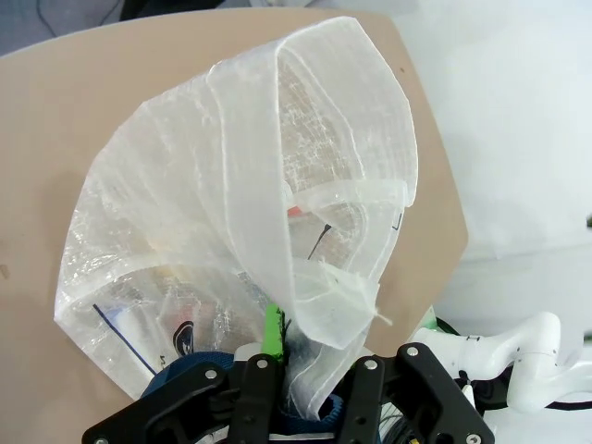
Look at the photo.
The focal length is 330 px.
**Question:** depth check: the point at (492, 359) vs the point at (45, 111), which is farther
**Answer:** the point at (492, 359)

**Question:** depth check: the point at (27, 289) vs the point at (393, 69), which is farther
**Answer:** the point at (393, 69)

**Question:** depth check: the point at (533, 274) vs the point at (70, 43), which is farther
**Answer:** the point at (533, 274)

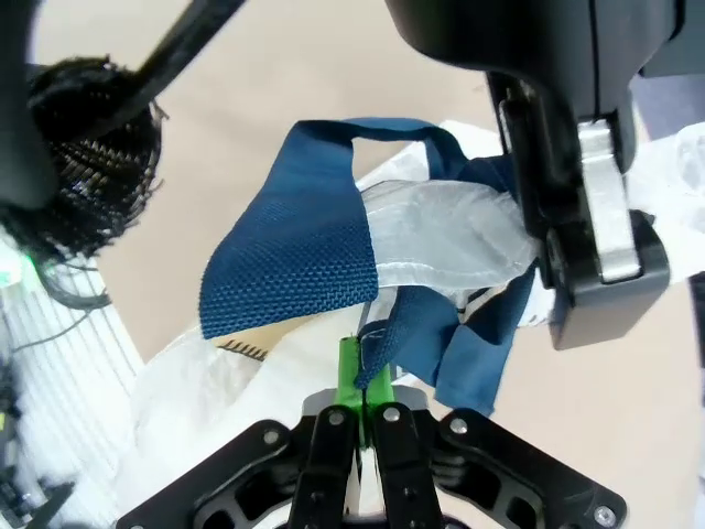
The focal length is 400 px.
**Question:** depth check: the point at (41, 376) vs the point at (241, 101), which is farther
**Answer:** the point at (41, 376)

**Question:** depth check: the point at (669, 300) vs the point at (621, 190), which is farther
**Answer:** the point at (669, 300)

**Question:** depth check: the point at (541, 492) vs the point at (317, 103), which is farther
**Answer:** the point at (317, 103)

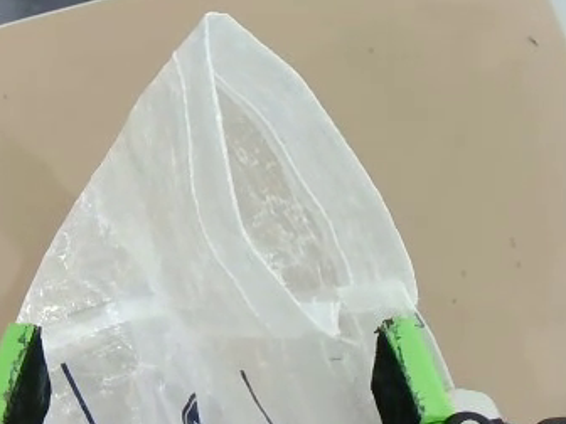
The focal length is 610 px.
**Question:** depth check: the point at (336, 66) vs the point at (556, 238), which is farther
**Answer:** the point at (556, 238)

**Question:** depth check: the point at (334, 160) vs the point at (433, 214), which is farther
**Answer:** the point at (433, 214)

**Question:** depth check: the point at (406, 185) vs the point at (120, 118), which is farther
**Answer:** the point at (406, 185)

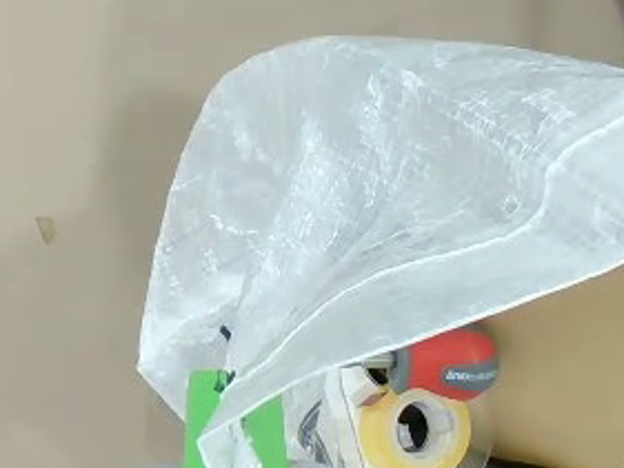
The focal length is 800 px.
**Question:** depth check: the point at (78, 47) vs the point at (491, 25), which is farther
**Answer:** the point at (491, 25)

